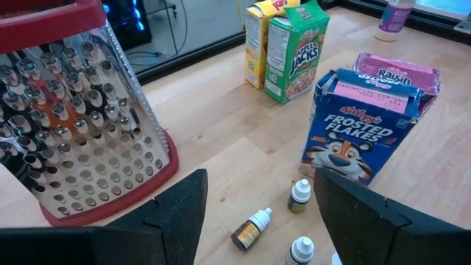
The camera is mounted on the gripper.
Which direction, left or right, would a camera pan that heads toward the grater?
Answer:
left
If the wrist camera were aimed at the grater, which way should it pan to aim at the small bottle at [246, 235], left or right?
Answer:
right
